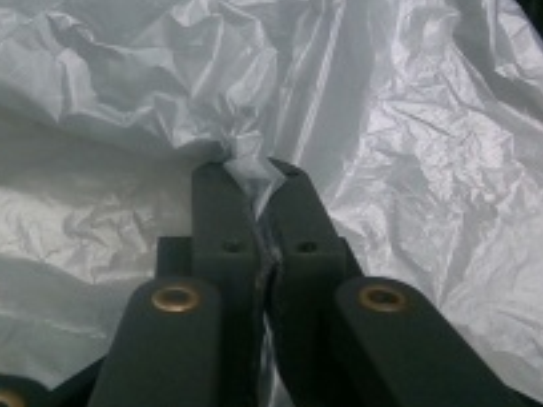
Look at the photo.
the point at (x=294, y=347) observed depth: 0.084 m
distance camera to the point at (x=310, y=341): 0.084 m
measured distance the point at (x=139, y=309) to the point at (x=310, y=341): 0.027 m
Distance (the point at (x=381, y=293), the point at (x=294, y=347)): 0.016 m
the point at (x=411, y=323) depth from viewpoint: 0.071 m
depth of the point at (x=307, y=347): 0.084 m
